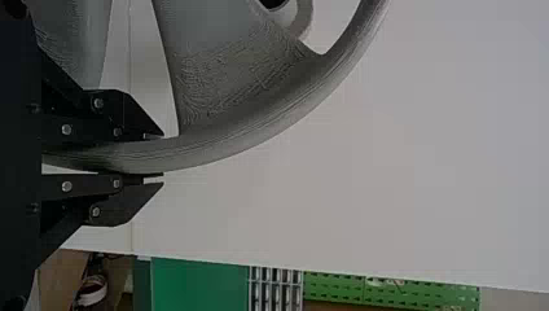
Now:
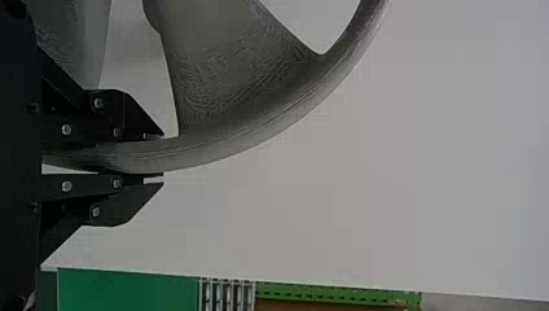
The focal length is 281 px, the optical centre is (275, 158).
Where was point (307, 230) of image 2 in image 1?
[386, 224]
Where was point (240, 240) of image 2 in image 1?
[319, 233]
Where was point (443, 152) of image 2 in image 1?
[529, 144]
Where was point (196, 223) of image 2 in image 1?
[277, 217]
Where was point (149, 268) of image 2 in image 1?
[234, 260]
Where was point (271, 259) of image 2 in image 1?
[350, 253]
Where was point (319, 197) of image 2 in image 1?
[397, 192]
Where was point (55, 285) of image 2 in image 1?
[149, 274]
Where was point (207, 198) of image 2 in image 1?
[288, 194]
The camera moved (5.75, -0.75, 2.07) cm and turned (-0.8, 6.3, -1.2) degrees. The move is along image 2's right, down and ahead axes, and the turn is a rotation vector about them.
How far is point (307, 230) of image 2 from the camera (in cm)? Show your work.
In image 1: (386, 224)
Lens distortion: small
With the camera's turn undone = (386, 224) rotated by (0.8, -6.3, 1.2) degrees = (350, 219)
Parallax in x = 350 − 307 = 43 px
Pixels from centre = 350 − 275 = 75 px
Depth = (focal length × move right − pixels from centre × move ahead) / parallax = (281 × 5.75 − 75 × 2.07) / 43 = (1615.75 − 155.25) / 43 = 1460.5 / 43 = 34.0 cm
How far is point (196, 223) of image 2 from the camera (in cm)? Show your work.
In image 1: (277, 217)
Lens distortion: small
With the camera's turn undone = (277, 217) rotated by (0.8, -6.3, 1.2) degrees = (245, 213)
Parallax in x = 245 − 196 = 49 px
Pixels from centre = 245 − 275 = -30 px
Depth = (focal length × move right − pixels from centre × move ahead) / parallax = (281 × 5.75 − (-30) × 2.07) / 49 = (1615.75 − (-62.1)) / 49 = 1677.85 / 49 = 34.2 cm
